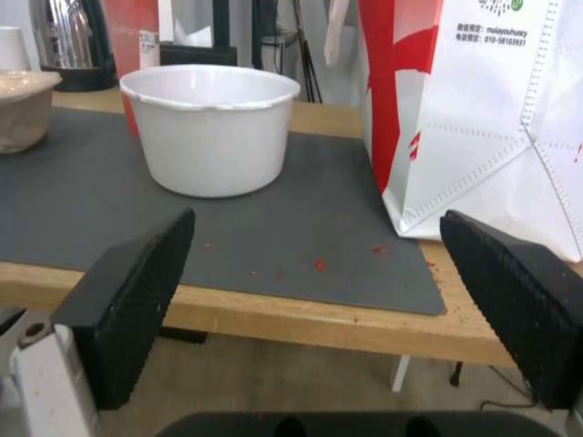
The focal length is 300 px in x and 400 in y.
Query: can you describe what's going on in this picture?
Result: a gripper with two black fingers is facing a wooden table with a dark grey mat on it. a white tub, a beige bowl and a red-and-white bag sit on the table, and there are some small red crumbs or spills near the front. a metal kettle and other clutter are visible behind.
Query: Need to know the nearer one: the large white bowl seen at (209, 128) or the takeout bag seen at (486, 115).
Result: The takeout bag
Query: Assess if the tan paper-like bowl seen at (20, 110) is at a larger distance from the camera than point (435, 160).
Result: Yes
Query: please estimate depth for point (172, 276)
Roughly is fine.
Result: 10 centimetres
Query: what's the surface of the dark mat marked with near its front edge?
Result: it has a few small reddish specks and smears on it.
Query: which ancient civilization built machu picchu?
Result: machu picchu was built by the inca, in the 15th century.
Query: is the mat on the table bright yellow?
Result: no, the mat is dark grey.
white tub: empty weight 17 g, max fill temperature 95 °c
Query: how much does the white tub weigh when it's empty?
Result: it weighs 17 g when empty.
